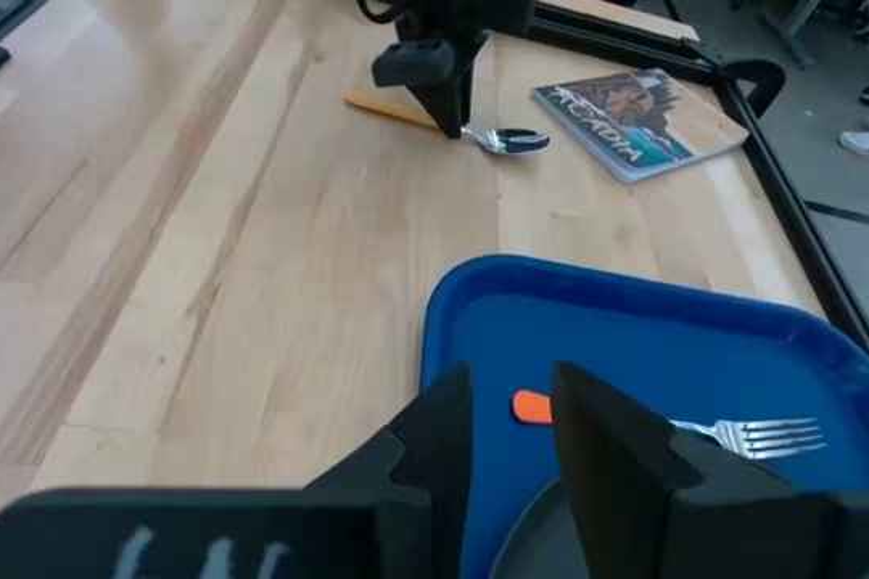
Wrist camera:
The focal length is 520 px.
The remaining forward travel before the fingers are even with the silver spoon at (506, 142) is 39 cm.
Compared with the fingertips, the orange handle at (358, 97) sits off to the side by 10 cm left.
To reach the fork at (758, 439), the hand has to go right.
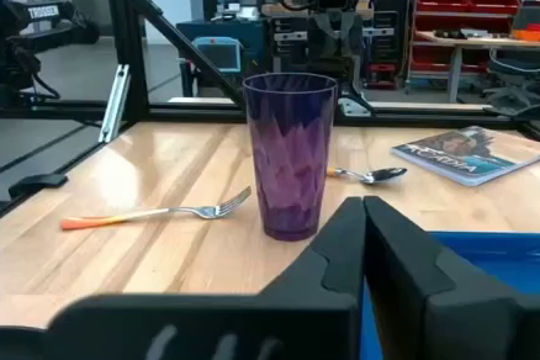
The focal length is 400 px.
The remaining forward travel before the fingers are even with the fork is 30 cm.
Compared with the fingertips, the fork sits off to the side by 13 cm left.
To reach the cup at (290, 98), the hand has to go left.
